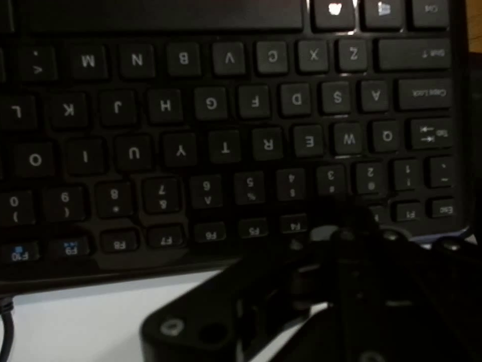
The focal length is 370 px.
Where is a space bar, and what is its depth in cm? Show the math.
Location: (68, 15)
Endpoints: (26, 16), (302, 16)
Span in pixels = 302 − 26 = 276 px
Real span ≈ 11.1 cm
Distance = focal length × real span ÷ span in pixels = 370 × 11.1 ÷ 276 = 14.9 cm
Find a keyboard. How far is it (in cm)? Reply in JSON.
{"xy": [166, 121], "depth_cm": 15.6}
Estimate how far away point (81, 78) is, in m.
0.15
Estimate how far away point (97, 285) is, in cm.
16.2
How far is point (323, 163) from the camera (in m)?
0.17
